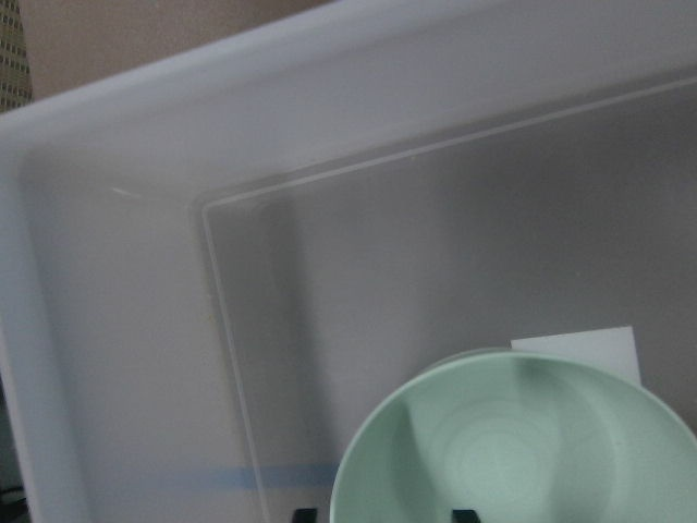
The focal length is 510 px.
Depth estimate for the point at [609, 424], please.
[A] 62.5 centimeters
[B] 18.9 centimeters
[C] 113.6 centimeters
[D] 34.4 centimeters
B
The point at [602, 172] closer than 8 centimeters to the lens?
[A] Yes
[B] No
B
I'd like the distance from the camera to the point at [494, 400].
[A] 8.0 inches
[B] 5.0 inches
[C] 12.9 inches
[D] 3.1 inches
A
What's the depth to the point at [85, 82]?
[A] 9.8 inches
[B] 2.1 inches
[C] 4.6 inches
A
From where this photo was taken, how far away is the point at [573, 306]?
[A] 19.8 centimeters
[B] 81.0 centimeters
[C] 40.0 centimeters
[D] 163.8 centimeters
A
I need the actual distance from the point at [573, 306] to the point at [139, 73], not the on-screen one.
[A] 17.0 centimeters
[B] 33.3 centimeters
A
